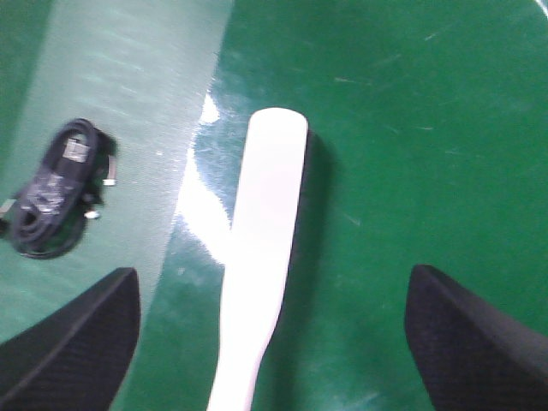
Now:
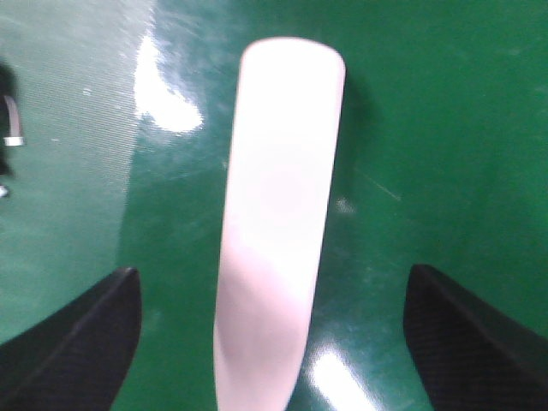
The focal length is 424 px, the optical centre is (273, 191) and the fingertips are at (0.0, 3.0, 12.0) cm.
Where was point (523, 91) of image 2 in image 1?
[437, 152]
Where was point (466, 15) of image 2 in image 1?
[396, 107]
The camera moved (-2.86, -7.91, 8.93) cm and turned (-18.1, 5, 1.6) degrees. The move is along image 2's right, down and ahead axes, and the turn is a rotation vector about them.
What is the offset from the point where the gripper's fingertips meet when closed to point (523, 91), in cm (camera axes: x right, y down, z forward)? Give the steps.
In image 1: (437, 152)
Lens distortion: small
With the camera's turn undone = (437, 152) rotated by (18.1, -5, -1.6) degrees = (404, 7)
Shift in x = 404 - 523 = -119 px
Pixels from centre = 404 - 273 = 131 px
Depth = (focal length × move right - pixels from centre × move ahead) / shift = (424 × (-2.86) - 131 × 8.93) / (-119) = (-1212.64 - 1169.83) / (-119) = -2382.47 / (-119) = 20.0 cm
Right of the camera = (x - centre x) × depth / focal length = (523 - 273) × 20.0 / 424 = 11.8 cm
Down from the camera = (y - centre y) × depth / focal length = (91 - 191) × 20.0 / 424 = -4.7 cm
Offset = (right, down, depth) - fingertips = (11.8, -4.7, 20.0) - (0.0, 3.0, 12.0) = (11.8, -7.7, 8.0) cm
Would the fingertips close on that exact spot? no
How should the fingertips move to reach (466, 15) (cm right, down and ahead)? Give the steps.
In image 1: (396, 107)
Lens distortion: small
With the camera's turn undone = (396, 107) rotated by (18.1, -5, -1.6) degrees = (364, -47)
Shift in x = 364 - 466 = -102 px
Pixels from centre = 364 - 273 = 91 px
Depth = (focal length × move right - pixels from centre × move ahead) / shift = (424 × (-2.86) - 91 × 8.93) / (-102) = (-1212.64 - 812.63) / (-102) = -2025.27 / (-102) = 19.9 cm
Right of the camera ≈ 8.9 cm
Down from the camera ≈ -8.1 cm
Offset = (right, down, depth) - fingertips = (8.9, -8.1, 19.9) - (0.0, 3.0, 12.0) = (8.9, -11.1, 7.9) cm
Would the fingertips close on that exact spot? no
